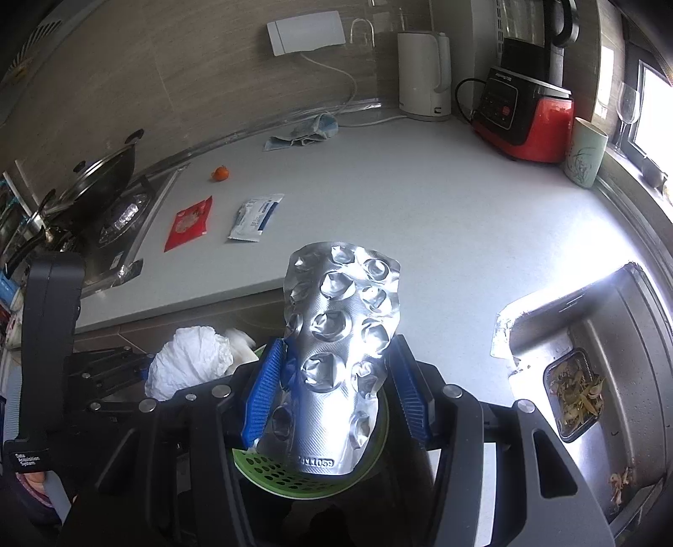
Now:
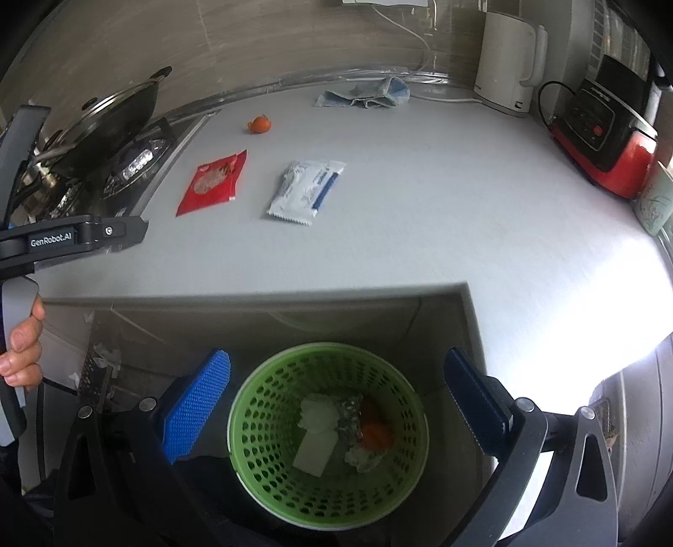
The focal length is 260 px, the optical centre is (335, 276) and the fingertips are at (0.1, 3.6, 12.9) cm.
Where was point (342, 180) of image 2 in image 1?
[281, 207]
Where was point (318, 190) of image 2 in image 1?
[262, 217]
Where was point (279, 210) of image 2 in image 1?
[236, 235]
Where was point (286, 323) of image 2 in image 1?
[252, 321]
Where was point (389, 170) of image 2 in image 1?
[318, 192]
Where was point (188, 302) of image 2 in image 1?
[179, 308]
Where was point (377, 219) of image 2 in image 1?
[306, 228]
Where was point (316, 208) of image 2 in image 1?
[261, 229]
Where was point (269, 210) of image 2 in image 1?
[230, 236]
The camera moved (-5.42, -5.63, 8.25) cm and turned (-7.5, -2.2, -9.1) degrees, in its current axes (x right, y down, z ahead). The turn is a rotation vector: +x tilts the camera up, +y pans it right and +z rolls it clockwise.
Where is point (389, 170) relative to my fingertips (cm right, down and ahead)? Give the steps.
Same point in image 1: (318, 192)
Lens distortion: too large to triangulate
Estimated depth ≈ 29.2 cm
Right of the camera ≈ 6.6 cm
Down from the camera ≈ -12.9 cm
Offset = (right, down, depth) − fingertips = (6.6, -12.9, 29.2) − (0.1, 3.6, 12.9) = (6.5, -16.5, 16.3) cm
Between the fingers? no
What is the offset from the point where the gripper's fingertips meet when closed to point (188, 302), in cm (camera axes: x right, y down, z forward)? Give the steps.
Same point in image 1: (179, 308)
Lens distortion: significant, but it mostly cancels in the depth
Corrected for the turn = (179, 308) rotated by (7.5, 2.2, 9.1) degrees = (192, 250)
Parallax in y = 250 − 302 = -52 px
Pixels from centre = 250 − 276 = -26 px
Depth = (focal length × move down − pixels from centre × move ahead) ÷ parallax = (260 × (-5.63) − (-26) × 8.25) ÷ (-52) = (-1463.8 − (-214.5)) ÷ (-52) = -1249.3 ÷ (-52) = 24.0 cm
Right of the camera ≈ -15.4 cm
Down from the camera ≈ 2.7 cm
Offset = (right, down, depth) − fingertips = (-15.4, 2.7, 24.0) − (0.1, 3.6, 12.9) = (-15.5, -0.9, 11.1) cm
Between the fingers? no
